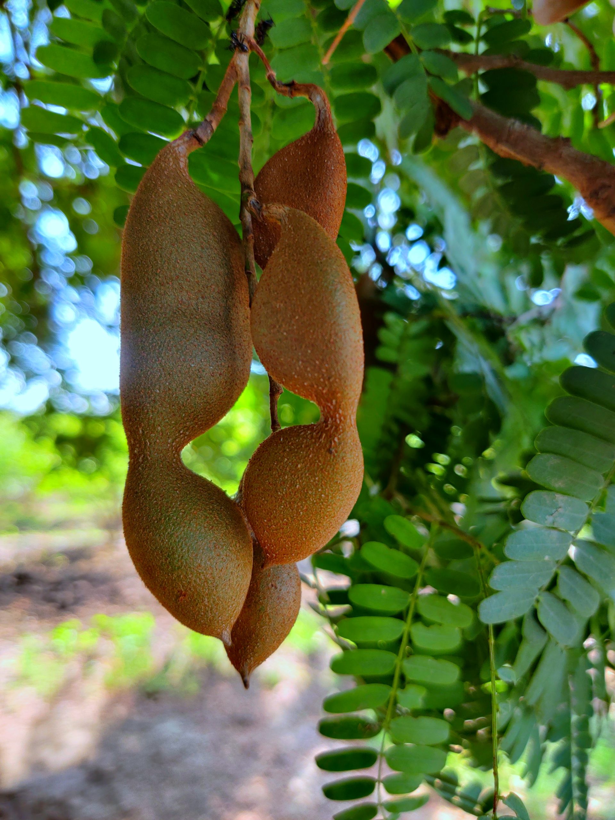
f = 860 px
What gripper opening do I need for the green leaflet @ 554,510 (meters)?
I'd estimate 0.009 meters.
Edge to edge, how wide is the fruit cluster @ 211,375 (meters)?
My estimate is 0.048 meters.
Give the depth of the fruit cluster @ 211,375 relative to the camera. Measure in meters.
0.174 meters.
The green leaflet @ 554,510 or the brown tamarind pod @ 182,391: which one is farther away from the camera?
The green leaflet is the more distant one.
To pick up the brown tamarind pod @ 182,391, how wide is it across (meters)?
My estimate is 0.024 meters.
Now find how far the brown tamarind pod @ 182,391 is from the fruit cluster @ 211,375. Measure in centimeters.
0.7 centimeters or so.
